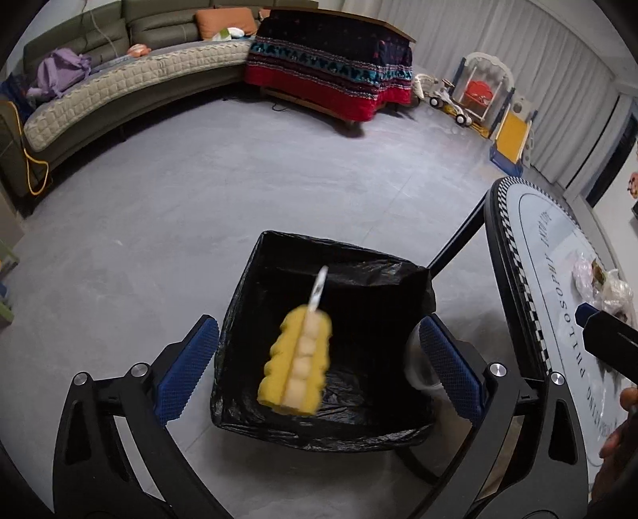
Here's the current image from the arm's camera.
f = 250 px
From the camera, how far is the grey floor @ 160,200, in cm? 71.9
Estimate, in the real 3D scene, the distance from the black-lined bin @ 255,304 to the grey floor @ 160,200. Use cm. 60.8
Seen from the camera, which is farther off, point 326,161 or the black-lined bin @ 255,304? point 326,161
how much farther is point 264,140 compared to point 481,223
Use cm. 64.9
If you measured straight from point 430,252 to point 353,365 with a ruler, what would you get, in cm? 51.9
